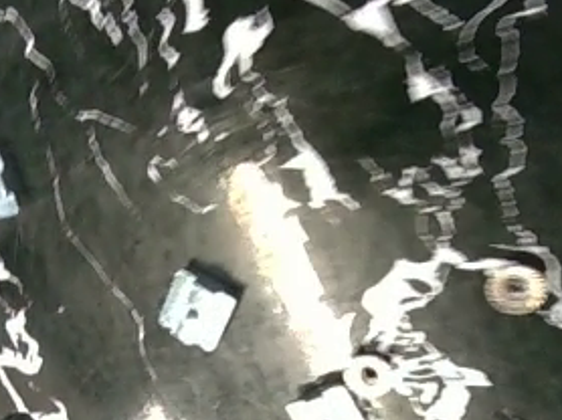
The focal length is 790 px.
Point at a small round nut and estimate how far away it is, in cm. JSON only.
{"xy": [514, 287], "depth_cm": 20.5}
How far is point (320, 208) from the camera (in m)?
0.22
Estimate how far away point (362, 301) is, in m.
0.22
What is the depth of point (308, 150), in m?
0.21
